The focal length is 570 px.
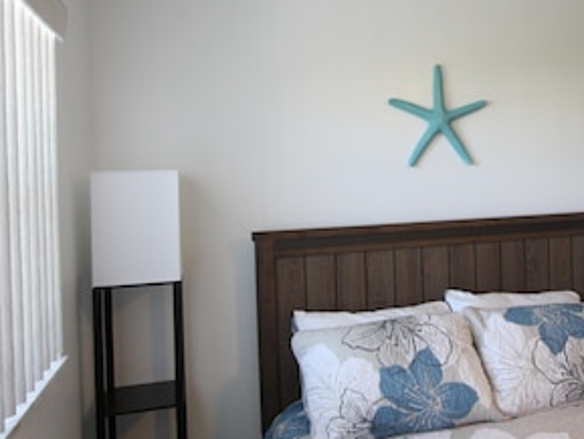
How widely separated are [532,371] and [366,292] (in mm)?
762

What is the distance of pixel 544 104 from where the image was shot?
262 centimetres

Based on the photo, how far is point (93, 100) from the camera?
242 centimetres

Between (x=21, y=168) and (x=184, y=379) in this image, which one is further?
(x=184, y=379)

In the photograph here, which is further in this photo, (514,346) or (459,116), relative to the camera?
(459,116)

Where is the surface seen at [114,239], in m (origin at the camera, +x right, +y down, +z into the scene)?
(-0.56, 0.06, 2.12)

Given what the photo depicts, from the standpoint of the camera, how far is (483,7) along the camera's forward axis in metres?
2.55

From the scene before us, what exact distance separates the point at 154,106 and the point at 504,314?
5.33 ft

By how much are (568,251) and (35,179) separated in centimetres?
221

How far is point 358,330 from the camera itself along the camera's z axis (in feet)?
7.02

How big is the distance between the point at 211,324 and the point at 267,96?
96 centimetres

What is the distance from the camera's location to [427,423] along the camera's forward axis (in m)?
1.95

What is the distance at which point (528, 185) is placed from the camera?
104 inches

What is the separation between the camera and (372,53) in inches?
98.6

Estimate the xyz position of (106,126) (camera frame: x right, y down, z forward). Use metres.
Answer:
(-0.68, -0.37, 2.43)

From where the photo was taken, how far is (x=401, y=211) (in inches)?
101

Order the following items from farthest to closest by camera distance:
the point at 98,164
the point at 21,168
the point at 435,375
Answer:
the point at 98,164
the point at 435,375
the point at 21,168

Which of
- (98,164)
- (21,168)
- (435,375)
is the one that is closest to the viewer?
(21,168)

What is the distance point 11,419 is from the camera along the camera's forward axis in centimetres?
155

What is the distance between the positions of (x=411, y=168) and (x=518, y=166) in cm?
56

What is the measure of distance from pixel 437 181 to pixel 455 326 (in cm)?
72

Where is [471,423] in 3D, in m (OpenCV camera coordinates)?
(0.64, 0.72, 1.98)
